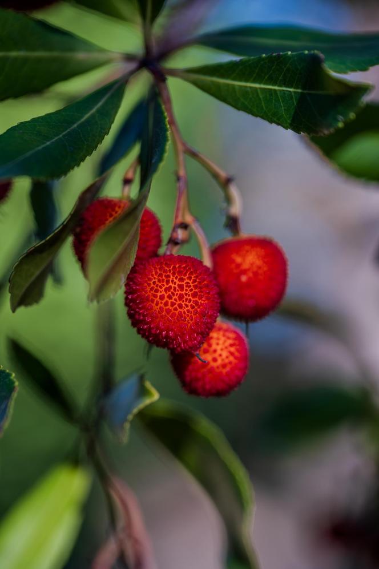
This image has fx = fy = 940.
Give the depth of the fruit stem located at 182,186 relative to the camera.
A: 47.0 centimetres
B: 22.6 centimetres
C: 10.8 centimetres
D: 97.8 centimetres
B: 22.6 centimetres
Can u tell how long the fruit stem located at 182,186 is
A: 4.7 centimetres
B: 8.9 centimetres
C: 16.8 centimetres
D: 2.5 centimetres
A: 4.7 centimetres
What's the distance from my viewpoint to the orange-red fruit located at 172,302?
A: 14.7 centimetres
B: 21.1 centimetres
B: 21.1 centimetres
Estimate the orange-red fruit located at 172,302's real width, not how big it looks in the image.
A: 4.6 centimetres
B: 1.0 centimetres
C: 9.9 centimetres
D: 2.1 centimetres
D: 2.1 centimetres
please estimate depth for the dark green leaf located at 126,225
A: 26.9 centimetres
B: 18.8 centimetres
B: 18.8 centimetres
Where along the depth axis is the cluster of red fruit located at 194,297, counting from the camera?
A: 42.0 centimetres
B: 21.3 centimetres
B: 21.3 centimetres
